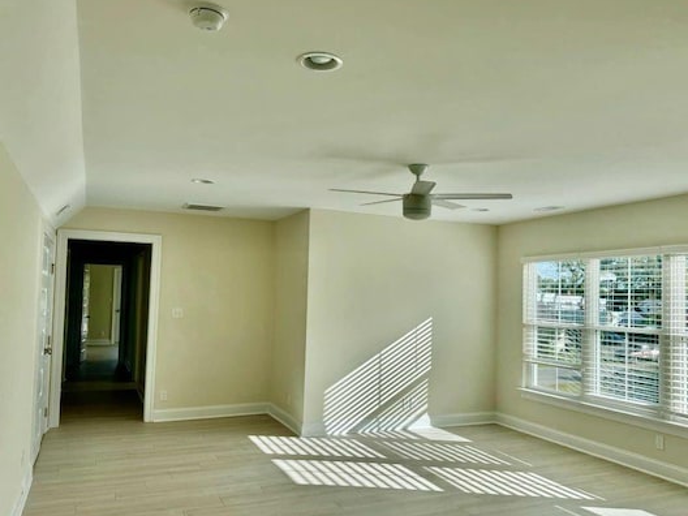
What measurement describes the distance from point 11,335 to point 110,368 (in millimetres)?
8462

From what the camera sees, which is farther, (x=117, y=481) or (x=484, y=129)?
(x=117, y=481)

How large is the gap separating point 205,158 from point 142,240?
9.93 ft

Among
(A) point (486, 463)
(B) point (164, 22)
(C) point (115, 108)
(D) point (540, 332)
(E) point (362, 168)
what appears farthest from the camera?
(D) point (540, 332)

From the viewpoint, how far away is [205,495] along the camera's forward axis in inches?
169

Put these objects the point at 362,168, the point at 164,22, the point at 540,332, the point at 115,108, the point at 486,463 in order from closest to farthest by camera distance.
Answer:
the point at 164,22
the point at 115,108
the point at 362,168
the point at 486,463
the point at 540,332

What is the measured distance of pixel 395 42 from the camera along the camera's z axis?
2149 mm

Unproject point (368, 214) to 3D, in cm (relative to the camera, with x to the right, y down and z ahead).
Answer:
(28, -50, 651)

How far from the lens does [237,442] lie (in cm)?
581

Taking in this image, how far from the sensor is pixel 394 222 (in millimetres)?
6642

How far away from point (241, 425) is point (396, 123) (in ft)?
14.9

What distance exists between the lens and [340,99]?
2.78 meters

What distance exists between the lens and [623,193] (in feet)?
16.2

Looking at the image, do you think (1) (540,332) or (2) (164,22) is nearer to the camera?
(2) (164,22)

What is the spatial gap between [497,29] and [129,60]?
1.46 metres

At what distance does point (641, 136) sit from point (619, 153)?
1.22 feet

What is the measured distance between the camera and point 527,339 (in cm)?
664

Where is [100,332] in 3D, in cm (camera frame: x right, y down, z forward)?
(-644, 199, 1512)

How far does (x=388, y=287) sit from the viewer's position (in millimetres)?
6608

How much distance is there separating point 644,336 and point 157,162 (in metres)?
4.54

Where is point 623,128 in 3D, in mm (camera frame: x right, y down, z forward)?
(1545, -716, 3114)

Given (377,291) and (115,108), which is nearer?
(115,108)

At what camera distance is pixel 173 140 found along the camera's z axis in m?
3.59
